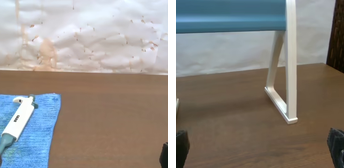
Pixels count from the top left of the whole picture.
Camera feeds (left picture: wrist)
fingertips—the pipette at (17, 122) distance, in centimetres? About 27.2 centimetres
